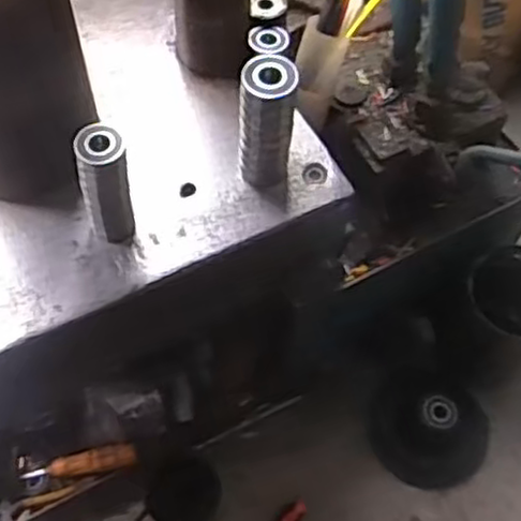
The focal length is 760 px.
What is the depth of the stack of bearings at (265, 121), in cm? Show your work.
Endpoints: (272, 54), (258, 188)
Physical span ≈ 10.1 cm
Span in the image = √((272 - 258)² + (188 - 54)²) = 135 px
Depth = focal length × physical span / span in the image = 760 × 10.1 / 135 = 56.9 cm
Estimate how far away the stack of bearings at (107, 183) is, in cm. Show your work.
Endpoints: (95, 122), (116, 243)
Physical span ≈ 8.9 cm
Span in the image = √((116 - 95)² + (243 - 122)²) = 123 px
Depth = focal length × physical span / span in the image = 760 × 8.9 / 123 = 55.0 cm
